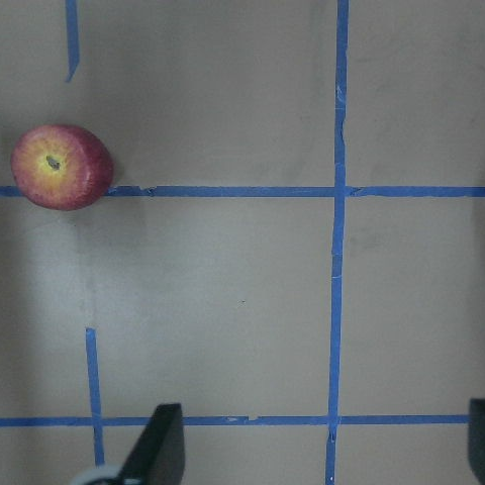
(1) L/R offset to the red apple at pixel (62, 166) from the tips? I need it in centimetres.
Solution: 19.4 cm to the left
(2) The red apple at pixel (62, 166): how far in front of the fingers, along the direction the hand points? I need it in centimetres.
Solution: 22.8 cm
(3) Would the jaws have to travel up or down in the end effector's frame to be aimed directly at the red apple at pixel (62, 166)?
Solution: up
